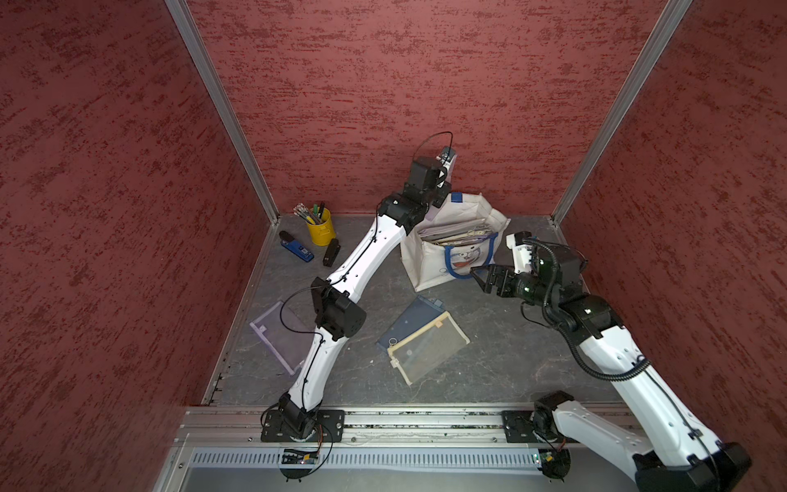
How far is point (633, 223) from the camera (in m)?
0.870
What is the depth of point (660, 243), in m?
0.777
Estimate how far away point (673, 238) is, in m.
0.736
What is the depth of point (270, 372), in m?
0.836
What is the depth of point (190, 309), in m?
0.781
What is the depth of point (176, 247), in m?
0.730
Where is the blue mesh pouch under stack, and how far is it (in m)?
(421, 310), 0.961 m
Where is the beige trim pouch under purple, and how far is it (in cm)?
(418, 357), 88.8 cm
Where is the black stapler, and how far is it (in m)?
(334, 247), 1.102 m
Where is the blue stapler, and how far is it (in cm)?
(287, 240), 109.1 cm
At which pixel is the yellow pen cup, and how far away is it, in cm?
(322, 233), 107.5 cm
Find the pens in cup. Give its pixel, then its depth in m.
(313, 216), 1.048 m
